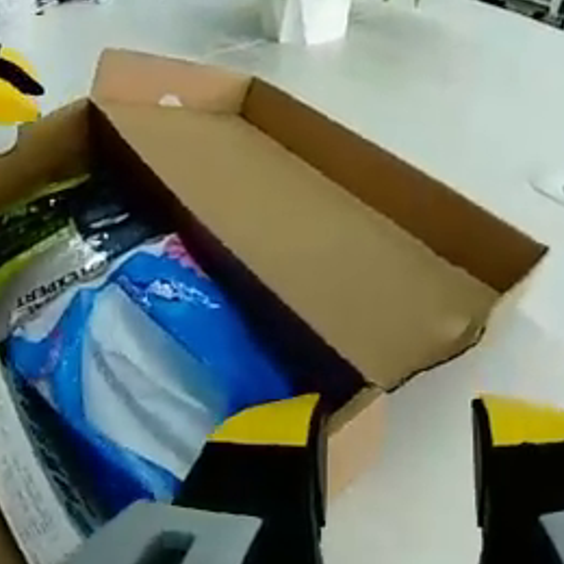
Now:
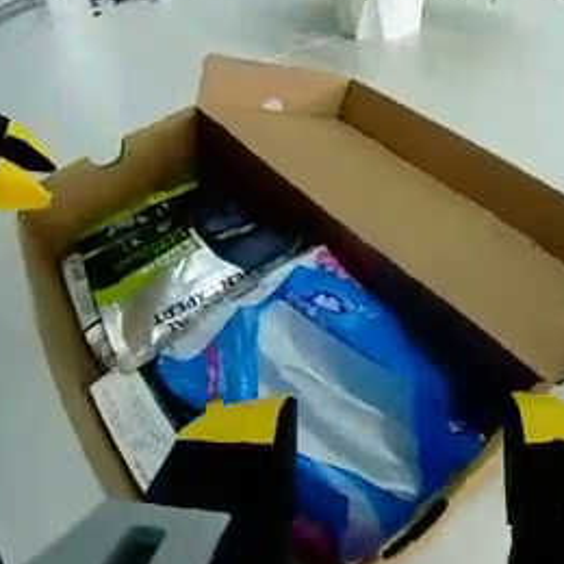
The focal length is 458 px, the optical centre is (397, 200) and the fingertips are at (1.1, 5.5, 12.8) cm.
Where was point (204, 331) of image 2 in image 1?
[52, 313]
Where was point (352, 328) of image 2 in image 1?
[178, 316]
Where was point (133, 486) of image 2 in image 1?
out of view
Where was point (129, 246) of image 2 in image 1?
[15, 233]
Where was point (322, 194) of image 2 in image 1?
[183, 183]
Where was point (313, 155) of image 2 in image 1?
[198, 150]
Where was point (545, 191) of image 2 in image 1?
[443, 192]
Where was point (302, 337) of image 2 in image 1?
[129, 322]
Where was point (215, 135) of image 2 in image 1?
[103, 127]
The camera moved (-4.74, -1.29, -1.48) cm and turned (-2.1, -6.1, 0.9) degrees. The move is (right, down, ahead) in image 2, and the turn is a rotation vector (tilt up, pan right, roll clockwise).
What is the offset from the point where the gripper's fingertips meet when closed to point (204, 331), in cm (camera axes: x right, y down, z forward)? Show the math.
In image 1: (52, 313)
Lens distortion: too large to triangulate
Depth by eye ≈ 19.0 cm
Right of the camera ≈ -8.8 cm
Down from the camera ≈ 6.0 cm
From the fingertips = (right, down, depth) - fingertips = (-8.8, 6.0, 19.0) - (1.1, 5.5, 12.8) = (-9.9, 0.5, 6.2) cm
Between the fingers? no
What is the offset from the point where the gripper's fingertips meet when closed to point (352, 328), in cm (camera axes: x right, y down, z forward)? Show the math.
In image 1: (178, 316)
Lens distortion: too large to triangulate
Depth by eye ≈ 18.4 cm
Right of the camera ≈ -1.9 cm
Down from the camera ≈ 5.3 cm
From the fingertips = (right, down, depth) - fingertips = (-1.9, 5.3, 18.4) - (1.1, 5.5, 12.8) = (-3.0, -0.2, 5.6) cm
Between the fingers? no
